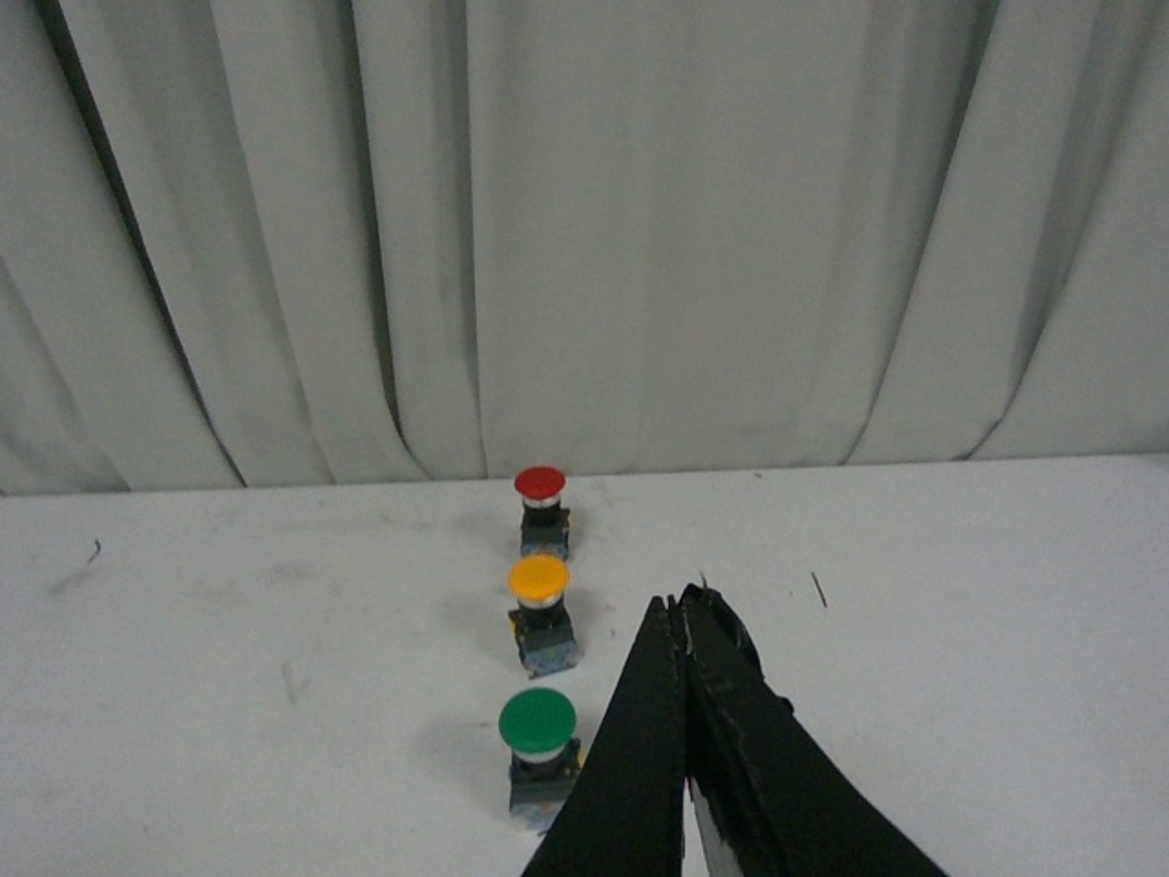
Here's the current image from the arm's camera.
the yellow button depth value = 17in
